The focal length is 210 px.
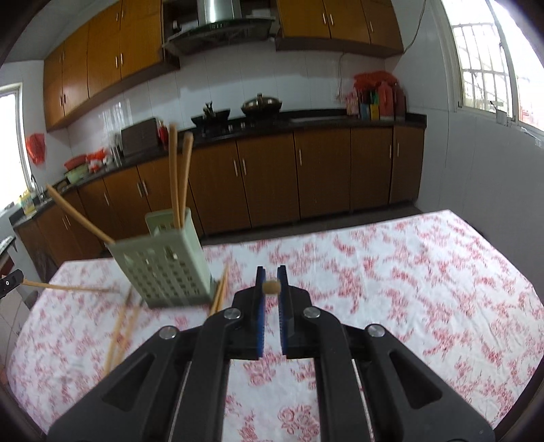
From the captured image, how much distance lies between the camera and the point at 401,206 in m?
1.611

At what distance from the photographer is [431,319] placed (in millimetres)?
201

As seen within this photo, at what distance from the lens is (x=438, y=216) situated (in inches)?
16.29

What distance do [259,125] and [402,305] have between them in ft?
4.437

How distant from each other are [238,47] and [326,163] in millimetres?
1276

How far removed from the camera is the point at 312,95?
61.81 inches

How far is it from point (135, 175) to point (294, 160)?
111.7 cm

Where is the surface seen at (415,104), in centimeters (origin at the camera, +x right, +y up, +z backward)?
(122.2, 99.0, -123.8)

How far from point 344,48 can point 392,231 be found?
177.7 cm

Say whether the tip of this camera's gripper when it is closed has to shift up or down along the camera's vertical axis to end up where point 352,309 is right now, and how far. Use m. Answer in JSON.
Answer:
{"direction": "down", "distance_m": 0.084}

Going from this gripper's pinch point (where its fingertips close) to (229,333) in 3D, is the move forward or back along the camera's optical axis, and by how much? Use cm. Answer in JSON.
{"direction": "back", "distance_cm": 5.9}

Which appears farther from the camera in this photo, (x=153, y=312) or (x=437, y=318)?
(x=153, y=312)

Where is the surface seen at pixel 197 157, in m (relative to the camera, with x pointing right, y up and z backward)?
(-0.472, 0.412, -1.240)

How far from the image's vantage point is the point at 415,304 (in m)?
0.232

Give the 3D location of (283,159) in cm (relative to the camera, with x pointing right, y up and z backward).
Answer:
(7.8, 40.3, -130.5)

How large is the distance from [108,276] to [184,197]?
0.345 meters

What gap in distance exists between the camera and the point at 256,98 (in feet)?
4.217

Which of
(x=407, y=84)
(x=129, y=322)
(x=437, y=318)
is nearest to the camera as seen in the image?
(x=437, y=318)

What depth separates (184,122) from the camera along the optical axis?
1582mm

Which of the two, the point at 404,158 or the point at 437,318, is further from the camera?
the point at 404,158

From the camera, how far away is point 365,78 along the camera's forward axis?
1.385 meters

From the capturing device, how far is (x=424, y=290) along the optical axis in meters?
0.247

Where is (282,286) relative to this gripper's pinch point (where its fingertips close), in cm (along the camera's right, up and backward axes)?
(0.4, 0.4, 2.8)

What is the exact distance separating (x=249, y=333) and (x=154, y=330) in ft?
0.876

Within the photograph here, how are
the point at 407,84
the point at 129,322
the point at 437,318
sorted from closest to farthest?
1. the point at 437,318
2. the point at 129,322
3. the point at 407,84

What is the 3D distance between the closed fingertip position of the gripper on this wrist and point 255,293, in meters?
0.035

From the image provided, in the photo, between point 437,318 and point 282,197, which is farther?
point 282,197
